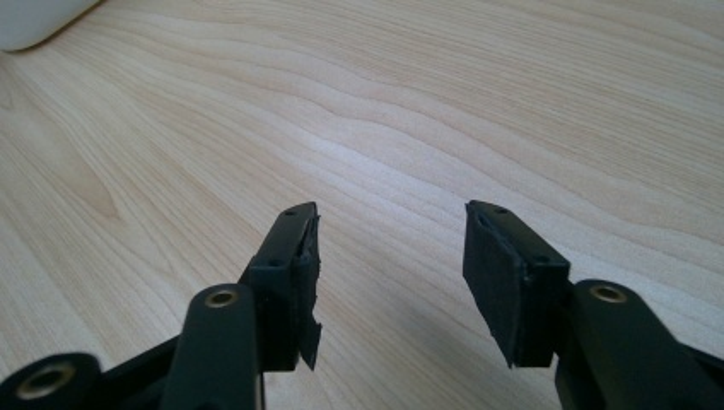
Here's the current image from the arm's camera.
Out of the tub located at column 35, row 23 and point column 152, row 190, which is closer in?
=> point column 152, row 190
